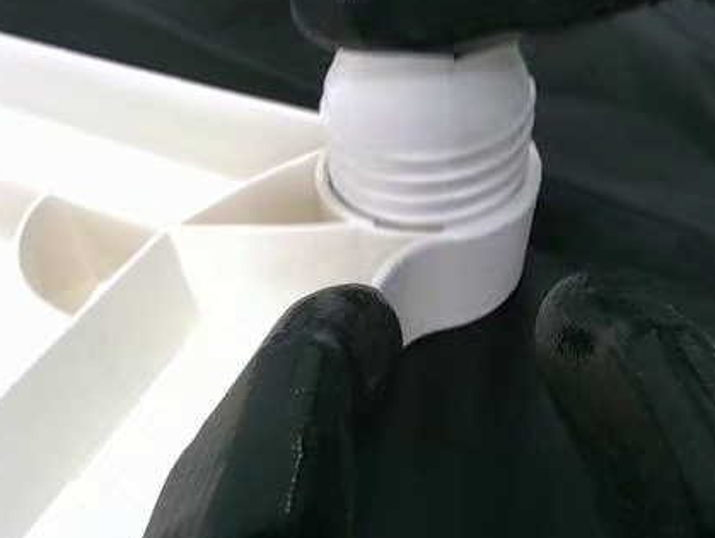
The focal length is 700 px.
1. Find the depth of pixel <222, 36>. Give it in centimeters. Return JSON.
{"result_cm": 30.5}
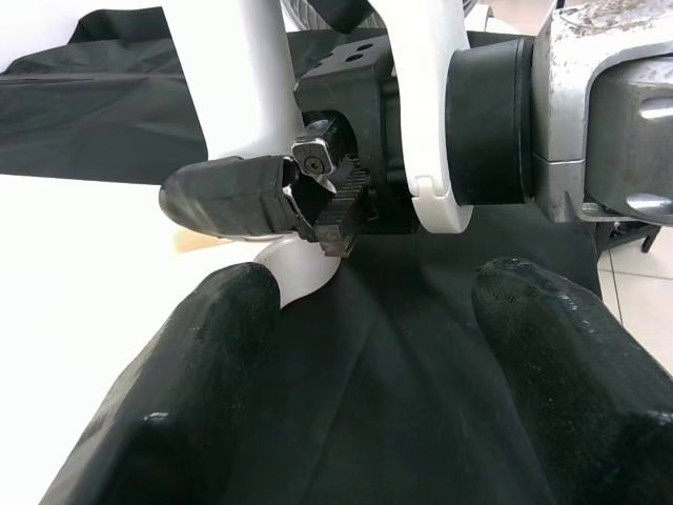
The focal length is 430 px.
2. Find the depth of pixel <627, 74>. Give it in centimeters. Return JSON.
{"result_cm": 9.1}
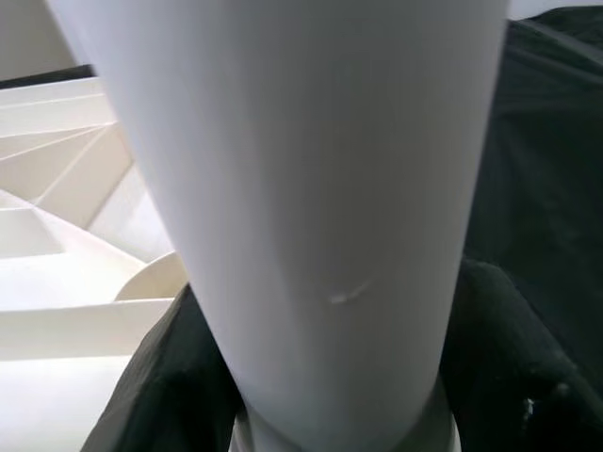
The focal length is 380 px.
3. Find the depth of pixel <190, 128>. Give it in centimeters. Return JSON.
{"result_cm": 4.8}
